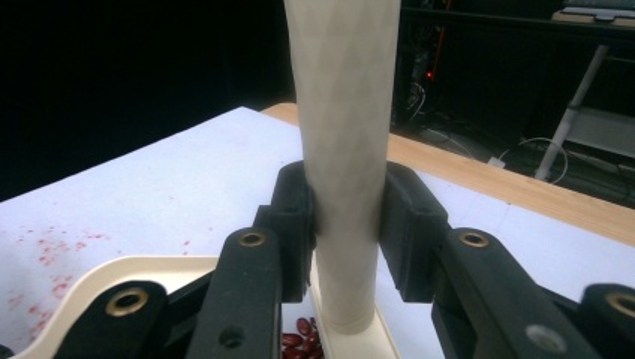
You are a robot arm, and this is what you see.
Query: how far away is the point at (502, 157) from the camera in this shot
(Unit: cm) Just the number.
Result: 154.0
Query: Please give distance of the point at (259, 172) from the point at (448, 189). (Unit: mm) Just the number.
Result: 203
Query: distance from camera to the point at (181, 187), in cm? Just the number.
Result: 34.1
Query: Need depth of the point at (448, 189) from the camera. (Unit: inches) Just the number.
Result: 13.3
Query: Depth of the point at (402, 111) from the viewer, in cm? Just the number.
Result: 171.3
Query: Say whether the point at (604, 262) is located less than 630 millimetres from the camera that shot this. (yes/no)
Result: Yes.
